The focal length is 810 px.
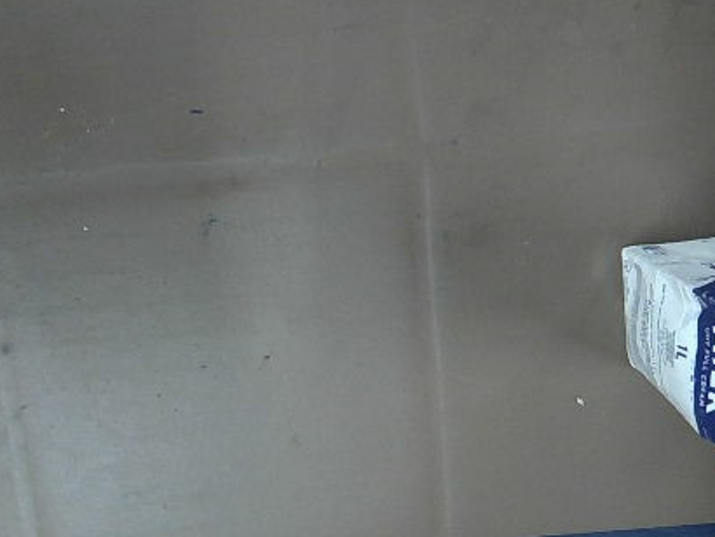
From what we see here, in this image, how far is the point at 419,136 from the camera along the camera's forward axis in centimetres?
44.1

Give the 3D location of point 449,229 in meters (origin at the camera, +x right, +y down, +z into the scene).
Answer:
(0.051, -0.022, 0.449)

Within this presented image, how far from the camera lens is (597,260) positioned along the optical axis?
449 millimetres

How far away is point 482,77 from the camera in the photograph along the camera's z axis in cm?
43.4

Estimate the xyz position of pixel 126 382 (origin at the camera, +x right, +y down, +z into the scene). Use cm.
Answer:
(-13.3, 6.6, 46.9)

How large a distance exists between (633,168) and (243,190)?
8.43 inches

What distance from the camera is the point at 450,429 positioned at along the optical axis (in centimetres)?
46.9

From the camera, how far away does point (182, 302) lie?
0.460 metres

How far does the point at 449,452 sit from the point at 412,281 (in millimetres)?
104

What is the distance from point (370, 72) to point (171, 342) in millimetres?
188

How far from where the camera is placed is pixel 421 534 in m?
0.481

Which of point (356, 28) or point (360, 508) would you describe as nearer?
point (356, 28)

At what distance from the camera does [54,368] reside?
18.47 inches

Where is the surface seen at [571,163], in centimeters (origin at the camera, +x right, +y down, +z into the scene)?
(11.7, -5.8, 44.1)

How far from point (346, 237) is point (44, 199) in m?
0.167

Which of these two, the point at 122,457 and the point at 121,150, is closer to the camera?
the point at 121,150

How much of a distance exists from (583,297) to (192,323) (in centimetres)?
22.2

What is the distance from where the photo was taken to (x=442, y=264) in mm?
452

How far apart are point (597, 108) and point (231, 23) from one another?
201 mm

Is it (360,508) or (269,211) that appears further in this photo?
(360,508)

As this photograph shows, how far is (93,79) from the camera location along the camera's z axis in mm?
440
